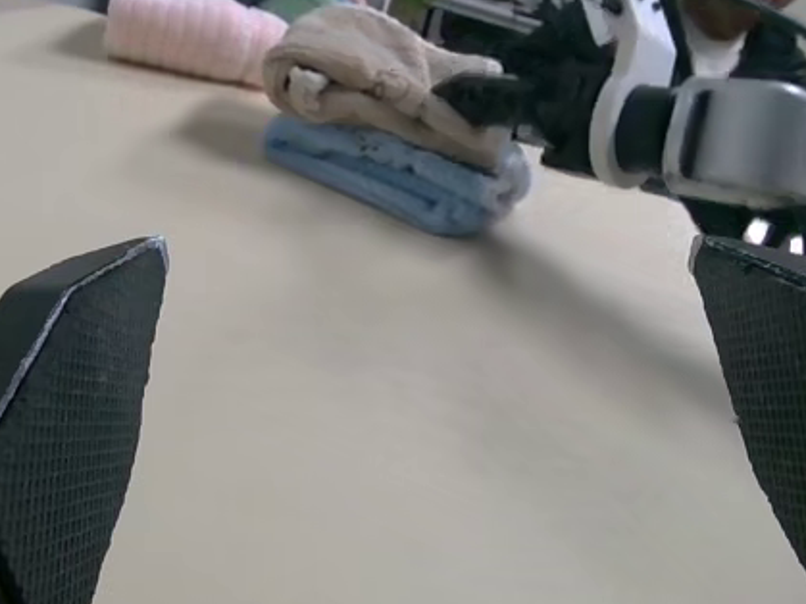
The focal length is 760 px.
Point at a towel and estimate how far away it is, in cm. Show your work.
Position in the image: (439, 195)
Opposite edges: (282, 166), (526, 194)
Span in pixels = sqrt((526 - 282)**2 + (194 - 166)**2) = 246 px
Physical span ~ 14.7 cm
Distance = focal length * physical span / span in pixels = 760 * 14.7 / 246 = 45.4 cm
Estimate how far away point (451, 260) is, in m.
0.388
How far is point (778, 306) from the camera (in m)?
0.081
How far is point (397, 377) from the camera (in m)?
0.266
